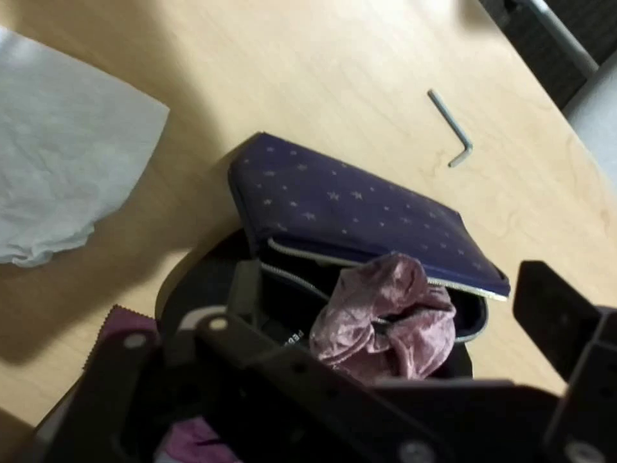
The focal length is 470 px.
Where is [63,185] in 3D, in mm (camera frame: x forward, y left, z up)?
(331, 172, 32)

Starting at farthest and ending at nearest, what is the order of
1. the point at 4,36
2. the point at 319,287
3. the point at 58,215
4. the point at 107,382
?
the point at 58,215, the point at 4,36, the point at 319,287, the point at 107,382

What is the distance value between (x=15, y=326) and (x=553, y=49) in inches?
46.65

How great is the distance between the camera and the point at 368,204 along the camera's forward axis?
11.69 inches

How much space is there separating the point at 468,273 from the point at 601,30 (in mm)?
1139

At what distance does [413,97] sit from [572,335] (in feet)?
0.800

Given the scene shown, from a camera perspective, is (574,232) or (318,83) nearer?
(318,83)

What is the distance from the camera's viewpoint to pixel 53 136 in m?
0.318

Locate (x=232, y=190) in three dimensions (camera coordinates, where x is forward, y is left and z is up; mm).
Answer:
(293, 47, 26)

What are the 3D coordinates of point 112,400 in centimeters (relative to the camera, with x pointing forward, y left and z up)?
(8.8, 3.7, -3.2)

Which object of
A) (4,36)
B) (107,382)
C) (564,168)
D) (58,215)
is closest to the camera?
(107,382)

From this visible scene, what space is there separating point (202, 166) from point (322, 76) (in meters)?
0.107

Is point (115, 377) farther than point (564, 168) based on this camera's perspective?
No

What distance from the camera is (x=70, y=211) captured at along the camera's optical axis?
0.330m

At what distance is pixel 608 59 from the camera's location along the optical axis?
707 mm

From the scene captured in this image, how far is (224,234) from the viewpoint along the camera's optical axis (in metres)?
0.364

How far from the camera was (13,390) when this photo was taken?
0.398 meters

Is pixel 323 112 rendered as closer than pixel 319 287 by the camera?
No

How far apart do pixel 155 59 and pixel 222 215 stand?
4.63 inches

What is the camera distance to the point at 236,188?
290 mm

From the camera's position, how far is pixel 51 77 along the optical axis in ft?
1.002

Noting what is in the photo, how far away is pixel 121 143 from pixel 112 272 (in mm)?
107

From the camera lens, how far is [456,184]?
1.212 ft
